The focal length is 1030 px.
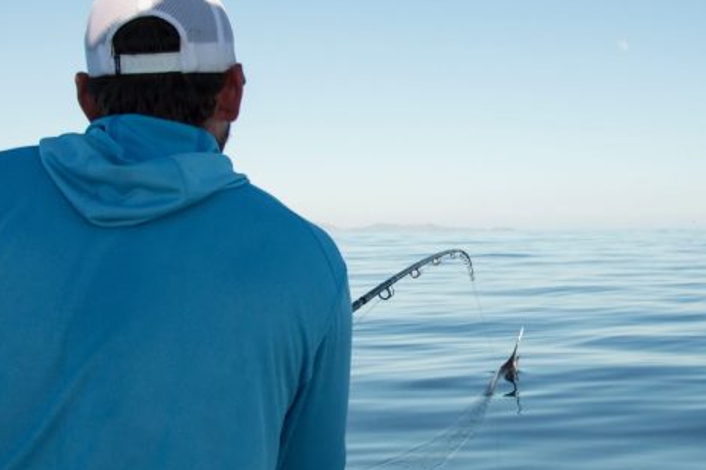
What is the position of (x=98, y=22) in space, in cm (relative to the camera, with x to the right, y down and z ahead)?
(-41, -35, 179)

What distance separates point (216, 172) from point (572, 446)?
23.7 feet

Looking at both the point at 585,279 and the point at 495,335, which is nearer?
the point at 495,335

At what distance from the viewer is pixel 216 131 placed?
1.84m

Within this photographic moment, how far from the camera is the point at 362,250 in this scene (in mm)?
61071

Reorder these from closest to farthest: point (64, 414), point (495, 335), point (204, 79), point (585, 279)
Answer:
point (64, 414), point (204, 79), point (495, 335), point (585, 279)

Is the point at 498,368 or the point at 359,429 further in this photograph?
the point at 498,368

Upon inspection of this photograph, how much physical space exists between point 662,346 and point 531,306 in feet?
23.1

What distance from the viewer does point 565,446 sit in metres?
8.28

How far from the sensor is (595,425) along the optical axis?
905 centimetres

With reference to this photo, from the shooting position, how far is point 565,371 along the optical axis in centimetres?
1218

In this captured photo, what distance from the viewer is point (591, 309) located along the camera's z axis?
19859 mm

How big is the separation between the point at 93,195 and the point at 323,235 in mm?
324

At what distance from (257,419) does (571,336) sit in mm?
14557

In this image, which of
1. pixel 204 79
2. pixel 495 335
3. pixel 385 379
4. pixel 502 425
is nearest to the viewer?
pixel 204 79

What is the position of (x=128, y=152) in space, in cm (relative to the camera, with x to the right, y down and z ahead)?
(-33, -12, 159)

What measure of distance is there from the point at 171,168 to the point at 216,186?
0.22 ft

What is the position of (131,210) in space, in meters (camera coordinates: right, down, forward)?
(-0.30, -0.03, 1.46)

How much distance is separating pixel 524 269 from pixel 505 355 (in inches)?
816

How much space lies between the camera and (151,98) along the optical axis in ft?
5.78

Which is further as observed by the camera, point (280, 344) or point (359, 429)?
point (359, 429)

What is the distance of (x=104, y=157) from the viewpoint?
60.8 inches

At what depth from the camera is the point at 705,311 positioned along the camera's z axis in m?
18.8
